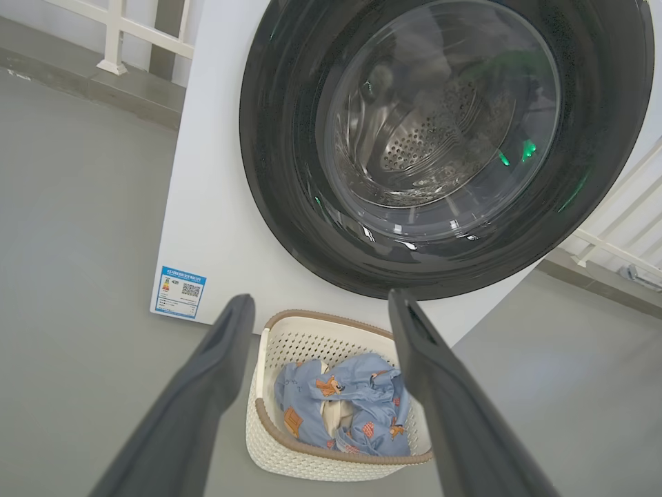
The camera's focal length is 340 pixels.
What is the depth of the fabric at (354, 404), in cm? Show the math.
True size: about 20.1 cm
Endpoints: (279, 405), (408, 404)
Size in the image = sqrt((408 - 279)^2 + (405 - 404)^2) = 129 px
Distance from the camera = focal length * true size / size in the image = 340 * 20.1 / 129 = 53.0 cm
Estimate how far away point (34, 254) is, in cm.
57.6
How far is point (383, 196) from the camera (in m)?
0.50
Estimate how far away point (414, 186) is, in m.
0.51
